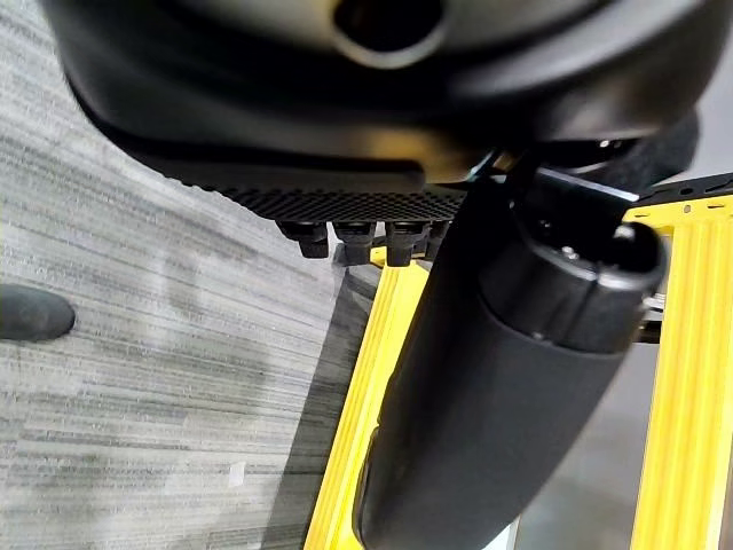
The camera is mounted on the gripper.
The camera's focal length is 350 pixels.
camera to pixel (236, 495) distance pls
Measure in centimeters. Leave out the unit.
59.8
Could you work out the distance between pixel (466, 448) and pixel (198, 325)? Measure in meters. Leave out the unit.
0.563
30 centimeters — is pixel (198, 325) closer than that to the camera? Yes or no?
no
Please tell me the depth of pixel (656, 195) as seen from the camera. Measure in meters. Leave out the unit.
0.343
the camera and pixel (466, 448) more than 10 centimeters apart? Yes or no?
no
